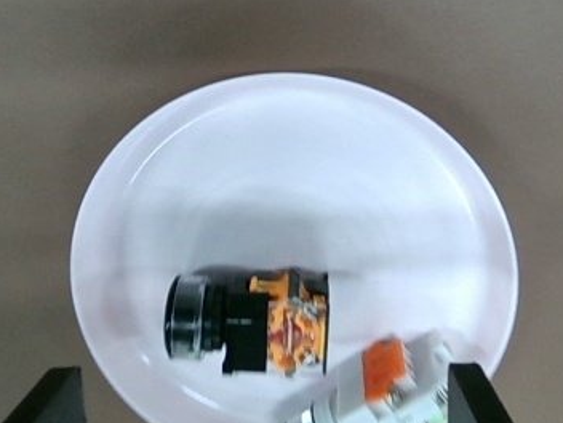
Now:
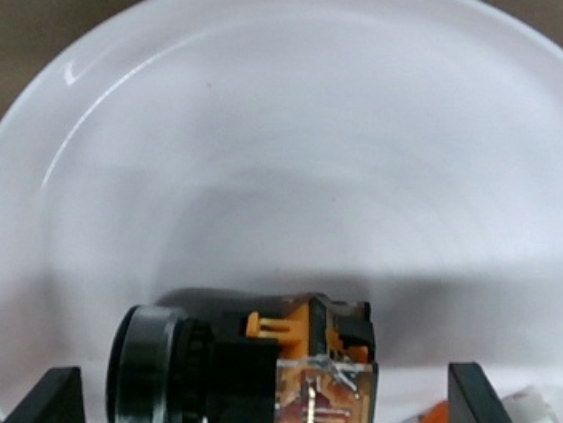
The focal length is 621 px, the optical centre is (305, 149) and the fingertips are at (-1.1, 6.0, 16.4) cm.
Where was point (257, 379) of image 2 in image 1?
[256, 318]
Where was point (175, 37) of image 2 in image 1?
[209, 108]
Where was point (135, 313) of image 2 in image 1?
[179, 279]
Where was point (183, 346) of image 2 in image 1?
[210, 299]
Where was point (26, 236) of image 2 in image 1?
[111, 229]
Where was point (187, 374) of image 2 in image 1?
[213, 315]
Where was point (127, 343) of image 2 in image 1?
[176, 296]
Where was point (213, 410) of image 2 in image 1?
[230, 337]
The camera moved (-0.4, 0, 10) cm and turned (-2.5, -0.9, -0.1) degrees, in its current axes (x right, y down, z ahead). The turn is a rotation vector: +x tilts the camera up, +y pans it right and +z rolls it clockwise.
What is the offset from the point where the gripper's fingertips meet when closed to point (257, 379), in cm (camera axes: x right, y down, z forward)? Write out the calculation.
Match in image 1: (256, 318)
Lens distortion: small
Without the rotation = (256, 318) rotated by (2.5, 0.9, 0.1) degrees = (266, 289)
Disparity in y = 289 - 379 = -90 px
Pixels from centre = 289 - 149 = 140 px
Depth = (focal length * move down - pixels from centre * move ahead) / disparity = (621 * 0 - 140 * 10) / (-90) = (0 - 1400) / (-90) = -1400 / (-90) = 15.6 cm
Right of the camera = (x - centre x) * depth / focal length = (257 - 305) * 15.6 / 621 = -1.2 cm
Down from the camera = (y - centre y) * depth / focal length = (379 - 149) * 15.6 / 621 = 5.8 cm
From the fingertips = (right, down, depth) - fingertips = (-1.2, 5.8, 15.6) - (-1.1, 6.0, 16.4) = (-0.1, -0.2, -0.8) cm
Between the fingers? yes
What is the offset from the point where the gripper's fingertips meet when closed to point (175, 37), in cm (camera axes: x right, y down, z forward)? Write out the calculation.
Match in image 1: (209, 108)
Lens distortion: small
Without the rotation = (209, 108) rotated by (2.5, 0.9, 0.1) degrees = (219, 81)
Disparity in x = 219 - 175 = 44 px
Pixels from centre = 219 - 305 = -86 px
Depth = (focal length * move right - pixels from centre * move ahead) / disparity = (621 * (-0.4) - (-86) * 10) / 44 = (-248.4 - (-860)) / 44 = 611.6 / 44 = 13.9 cm
Right of the camera = (x - centre x) * depth / focal length = (175 - 305) * 13.9 / 621 = -2.9 cm
Down from the camera = (y - centre y) * depth / focal length = (37 - 149) * 13.9 / 621 = -2.5 cm
From the fingertips = (right, down, depth) - fingertips = (-2.9, -2.5, 13.9) - (-1.1, 6.0, 16.4) = (-1.8, -8.5, -2.5) cm
Between the fingers? no
